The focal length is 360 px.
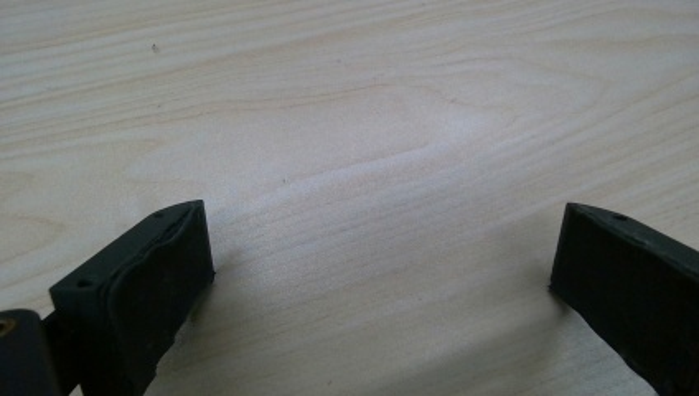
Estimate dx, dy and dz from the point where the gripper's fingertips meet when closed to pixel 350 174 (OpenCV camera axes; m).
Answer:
(-0.009, -0.015, 0.001)

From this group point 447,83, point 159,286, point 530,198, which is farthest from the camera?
point 447,83

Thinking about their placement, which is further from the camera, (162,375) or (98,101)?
(98,101)

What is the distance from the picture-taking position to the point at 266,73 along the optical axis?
13.3 centimetres

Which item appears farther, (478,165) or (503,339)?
(478,165)

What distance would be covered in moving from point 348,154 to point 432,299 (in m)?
0.05

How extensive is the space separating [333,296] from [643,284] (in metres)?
0.07

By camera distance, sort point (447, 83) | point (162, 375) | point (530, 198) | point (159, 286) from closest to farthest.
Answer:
point (159, 286) → point (162, 375) → point (530, 198) → point (447, 83)

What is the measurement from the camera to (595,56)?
0.14 m

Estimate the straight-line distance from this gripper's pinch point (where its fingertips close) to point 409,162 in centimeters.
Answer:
2.2

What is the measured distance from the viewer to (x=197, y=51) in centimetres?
13.8

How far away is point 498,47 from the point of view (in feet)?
0.46

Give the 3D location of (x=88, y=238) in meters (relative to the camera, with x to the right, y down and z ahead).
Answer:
(-0.077, 0.012, 0.105)

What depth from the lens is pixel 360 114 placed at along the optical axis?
0.12 metres

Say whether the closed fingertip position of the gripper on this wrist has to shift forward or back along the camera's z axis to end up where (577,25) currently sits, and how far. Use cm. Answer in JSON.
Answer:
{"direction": "forward", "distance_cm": 3.0}

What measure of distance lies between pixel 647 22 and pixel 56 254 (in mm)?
227

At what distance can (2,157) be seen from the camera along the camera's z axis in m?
0.12

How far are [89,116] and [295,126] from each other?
73 millimetres

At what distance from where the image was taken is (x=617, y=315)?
69 mm

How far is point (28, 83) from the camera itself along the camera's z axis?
0.13 meters

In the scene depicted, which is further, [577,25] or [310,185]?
[577,25]

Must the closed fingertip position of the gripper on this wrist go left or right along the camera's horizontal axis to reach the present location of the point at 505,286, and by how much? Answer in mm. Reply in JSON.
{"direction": "right", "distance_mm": 34}

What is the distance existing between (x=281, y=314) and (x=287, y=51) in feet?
0.32

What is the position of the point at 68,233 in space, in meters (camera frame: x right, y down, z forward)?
(-0.084, 0.011, 0.106)

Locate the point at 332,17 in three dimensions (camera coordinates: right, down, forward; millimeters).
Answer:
(-7, -74, 146)

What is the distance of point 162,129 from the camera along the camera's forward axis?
12.2 centimetres
